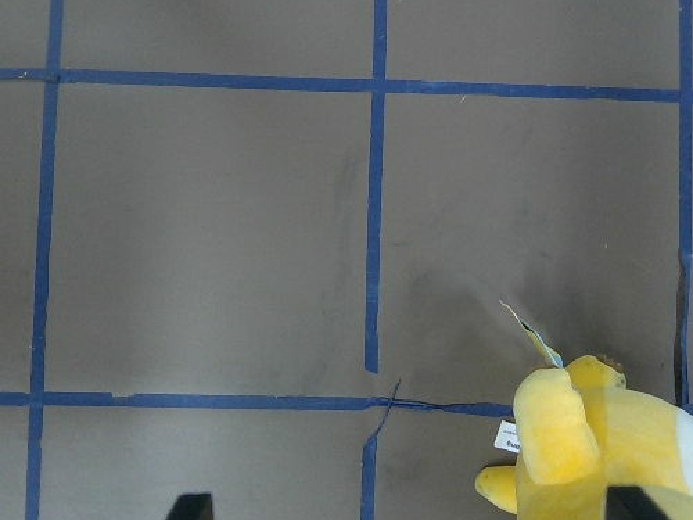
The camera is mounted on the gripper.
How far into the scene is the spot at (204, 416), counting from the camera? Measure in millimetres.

About 470 mm.

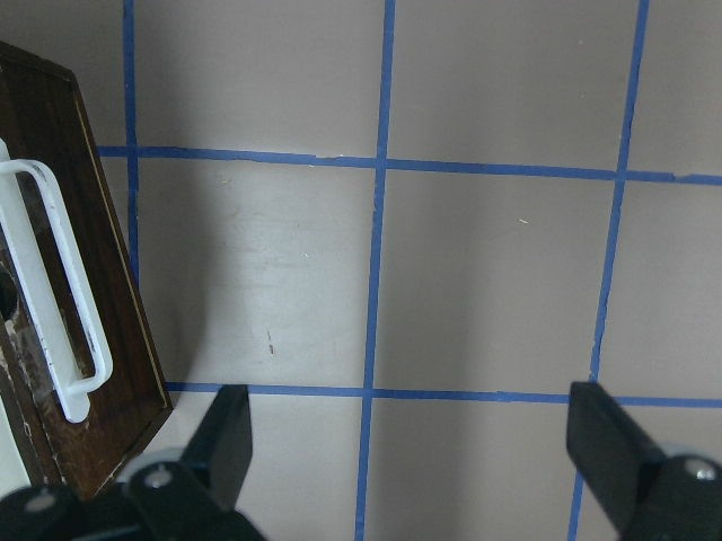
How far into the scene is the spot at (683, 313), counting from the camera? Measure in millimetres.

About 548 mm.

